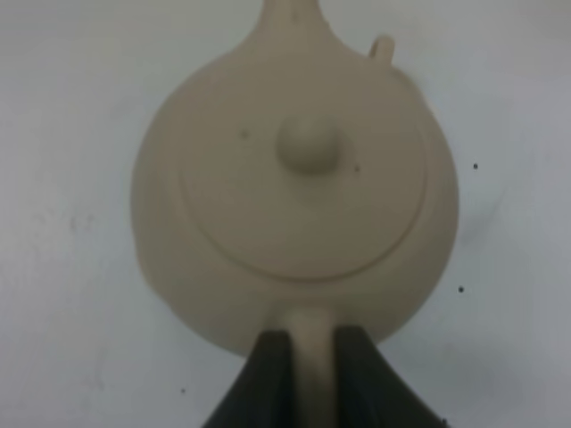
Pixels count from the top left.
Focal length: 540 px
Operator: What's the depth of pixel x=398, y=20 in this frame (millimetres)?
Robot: Roughly 327 millimetres.
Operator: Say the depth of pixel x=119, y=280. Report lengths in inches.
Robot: Looks like 10.7 inches.
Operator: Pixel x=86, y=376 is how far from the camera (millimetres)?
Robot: Roughly 263 millimetres.
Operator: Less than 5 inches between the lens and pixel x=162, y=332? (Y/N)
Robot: N
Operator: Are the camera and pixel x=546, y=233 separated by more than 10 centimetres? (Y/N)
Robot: Y
